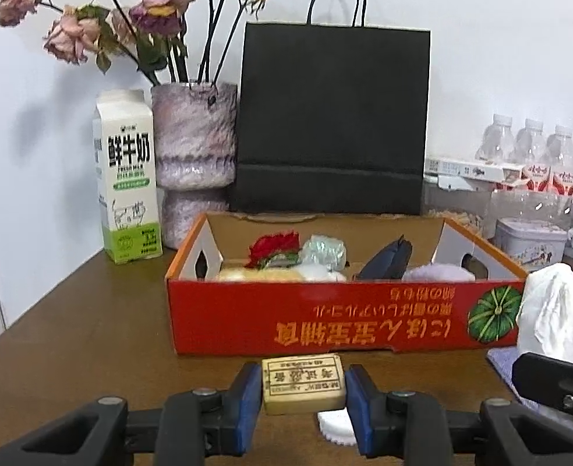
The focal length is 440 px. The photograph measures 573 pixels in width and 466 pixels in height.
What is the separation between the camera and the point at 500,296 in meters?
0.346

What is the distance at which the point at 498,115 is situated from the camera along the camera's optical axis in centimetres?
61.3

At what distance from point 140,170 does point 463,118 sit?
0.498m

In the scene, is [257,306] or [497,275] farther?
[497,275]

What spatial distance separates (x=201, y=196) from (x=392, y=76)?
0.993 feet

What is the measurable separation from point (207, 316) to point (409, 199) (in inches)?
13.52

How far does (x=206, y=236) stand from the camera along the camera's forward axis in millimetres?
508

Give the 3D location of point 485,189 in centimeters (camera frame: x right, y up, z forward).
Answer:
(27.4, 6.4, 55.6)

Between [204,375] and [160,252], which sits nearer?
[204,375]

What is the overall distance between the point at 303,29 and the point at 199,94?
161mm

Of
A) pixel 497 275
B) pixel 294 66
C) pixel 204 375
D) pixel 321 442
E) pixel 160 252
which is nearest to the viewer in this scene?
pixel 321 442

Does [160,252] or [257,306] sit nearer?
[257,306]

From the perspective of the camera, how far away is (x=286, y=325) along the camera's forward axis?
0.343m

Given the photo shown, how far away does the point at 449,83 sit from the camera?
24.91 inches

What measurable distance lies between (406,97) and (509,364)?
14.10 inches

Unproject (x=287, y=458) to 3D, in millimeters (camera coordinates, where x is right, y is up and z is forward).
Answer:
(0, -137, 240)

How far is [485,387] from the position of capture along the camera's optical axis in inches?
12.00

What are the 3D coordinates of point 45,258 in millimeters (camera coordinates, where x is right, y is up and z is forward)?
(-472, -41, 755)

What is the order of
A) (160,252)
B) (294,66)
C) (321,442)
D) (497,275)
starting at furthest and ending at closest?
(160,252), (294,66), (497,275), (321,442)

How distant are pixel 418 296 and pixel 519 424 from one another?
0.871 feet

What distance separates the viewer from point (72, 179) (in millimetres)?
710

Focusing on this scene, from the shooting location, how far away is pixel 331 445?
0.252m

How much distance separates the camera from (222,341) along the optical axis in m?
0.346
